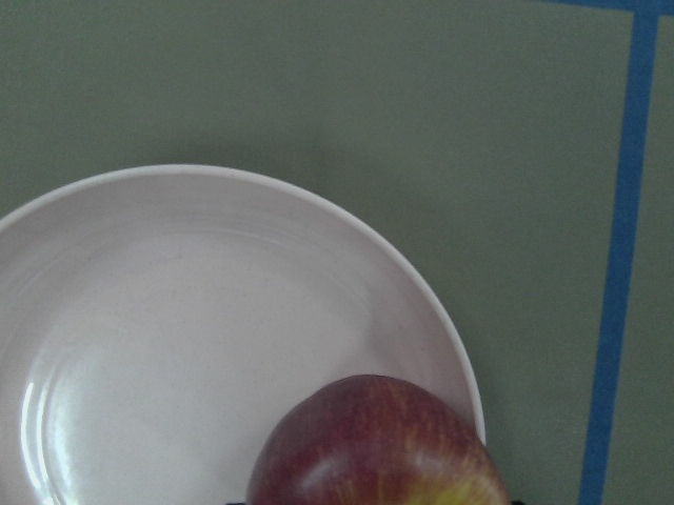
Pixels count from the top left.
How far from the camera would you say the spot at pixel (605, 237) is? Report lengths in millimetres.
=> 193 millimetres.
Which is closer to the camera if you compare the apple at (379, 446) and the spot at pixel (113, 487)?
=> The apple at (379, 446).
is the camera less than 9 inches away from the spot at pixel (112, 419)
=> Yes.
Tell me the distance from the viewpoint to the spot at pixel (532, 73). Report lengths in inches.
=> 7.3 inches.
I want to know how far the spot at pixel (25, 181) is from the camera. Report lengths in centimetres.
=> 18.3 centimetres.
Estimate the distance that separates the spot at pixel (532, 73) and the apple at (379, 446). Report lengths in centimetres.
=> 14.7 centimetres.
